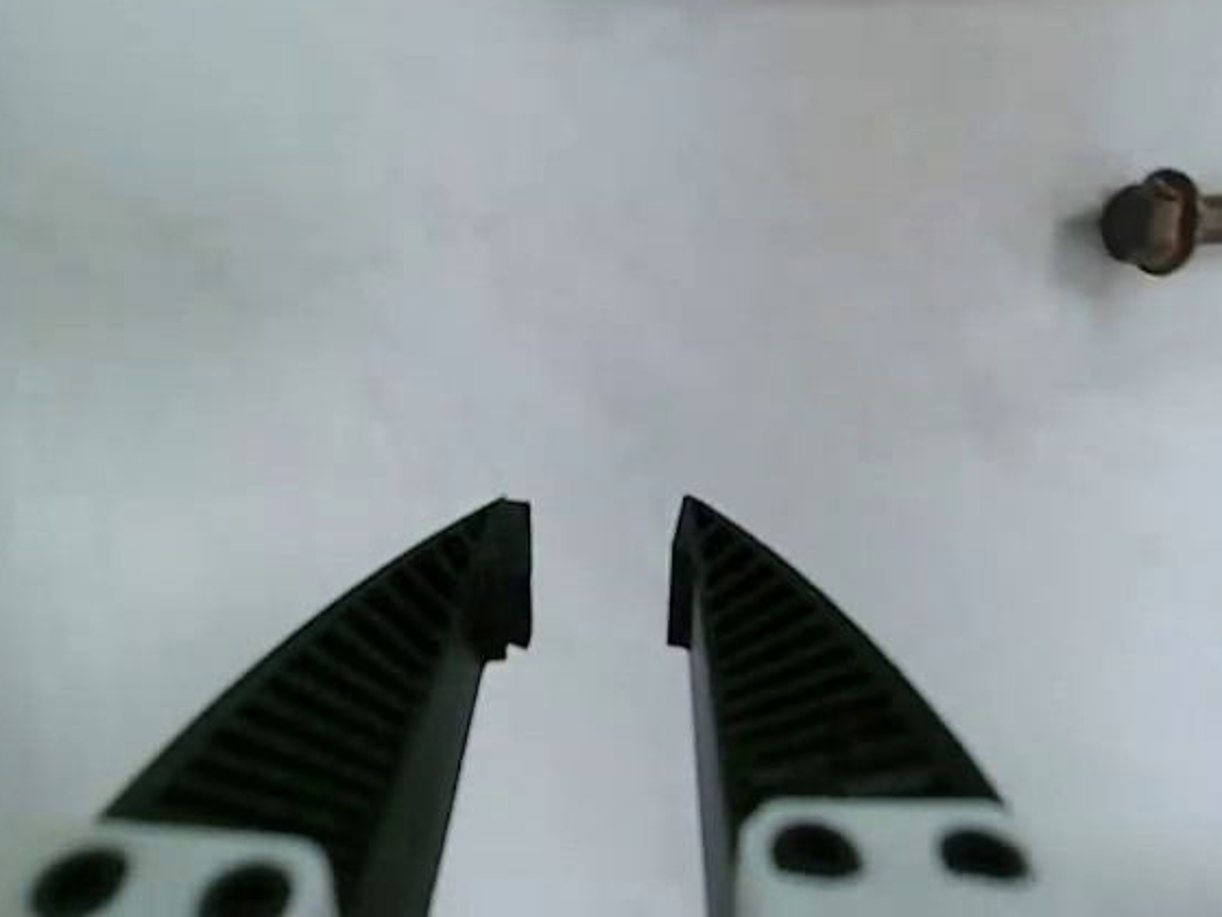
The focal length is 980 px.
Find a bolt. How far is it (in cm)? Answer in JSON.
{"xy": [1192, 219], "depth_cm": 19.8}
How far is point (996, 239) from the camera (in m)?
0.20
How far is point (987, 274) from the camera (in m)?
0.20
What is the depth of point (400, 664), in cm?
10.3
